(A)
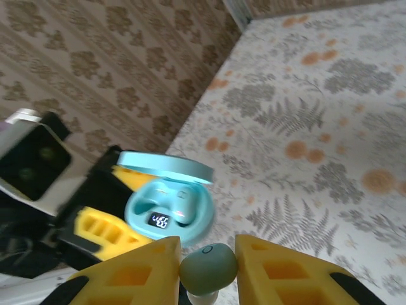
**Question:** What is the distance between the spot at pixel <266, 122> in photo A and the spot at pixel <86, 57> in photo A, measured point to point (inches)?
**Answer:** About 18 inches, straight-line.

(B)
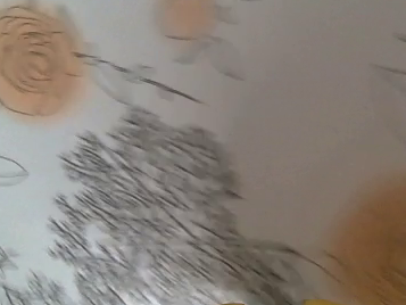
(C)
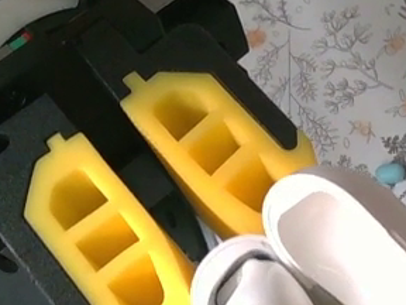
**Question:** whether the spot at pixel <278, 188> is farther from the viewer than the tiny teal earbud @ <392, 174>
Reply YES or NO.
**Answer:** NO.

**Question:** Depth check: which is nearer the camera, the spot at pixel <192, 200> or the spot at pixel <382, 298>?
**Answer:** That's the spot at pixel <382, 298>.

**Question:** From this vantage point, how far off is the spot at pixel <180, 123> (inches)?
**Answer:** I'd estimate 5 inches.

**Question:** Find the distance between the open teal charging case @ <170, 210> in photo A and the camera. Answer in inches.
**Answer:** It's roughly 6 inches from the lens.

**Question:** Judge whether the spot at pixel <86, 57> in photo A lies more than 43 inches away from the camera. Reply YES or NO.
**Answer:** NO.

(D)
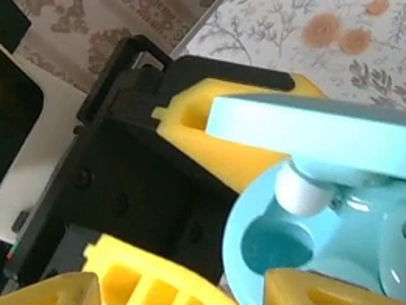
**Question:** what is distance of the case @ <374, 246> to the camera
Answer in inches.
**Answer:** Looks like 5 inches.

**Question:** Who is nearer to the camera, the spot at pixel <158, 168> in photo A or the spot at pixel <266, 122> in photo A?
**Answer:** Closer: the spot at pixel <158, 168> in photo A

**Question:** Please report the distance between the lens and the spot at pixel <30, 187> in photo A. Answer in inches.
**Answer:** Roughly 6 inches.

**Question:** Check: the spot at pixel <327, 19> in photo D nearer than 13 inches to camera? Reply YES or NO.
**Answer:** NO.

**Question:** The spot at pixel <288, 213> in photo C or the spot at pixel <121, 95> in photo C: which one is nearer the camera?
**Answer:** Closer: the spot at pixel <288, 213> in photo C

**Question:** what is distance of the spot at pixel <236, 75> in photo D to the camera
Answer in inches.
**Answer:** The spot at pixel <236, 75> in photo D sits about 7 inches away.

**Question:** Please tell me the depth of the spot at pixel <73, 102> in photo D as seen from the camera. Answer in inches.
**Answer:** The camera is 7 inches from the spot at pixel <73, 102> in photo D.

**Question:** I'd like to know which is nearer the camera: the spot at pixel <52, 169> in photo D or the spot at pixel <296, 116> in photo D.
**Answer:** The spot at pixel <296, 116> in photo D, it seems.

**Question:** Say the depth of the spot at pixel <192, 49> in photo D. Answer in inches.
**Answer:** Looks like 27 inches.

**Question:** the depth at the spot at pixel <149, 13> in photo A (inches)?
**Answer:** Its depth is about 26 inches.

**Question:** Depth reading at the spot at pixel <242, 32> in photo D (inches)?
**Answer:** It's 25 inches away.

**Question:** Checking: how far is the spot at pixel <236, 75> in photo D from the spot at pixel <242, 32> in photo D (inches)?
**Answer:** The distance is about 19 inches.

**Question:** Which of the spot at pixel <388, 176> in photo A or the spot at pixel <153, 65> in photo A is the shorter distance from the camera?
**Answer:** The spot at pixel <388, 176> in photo A is closer to the camera.

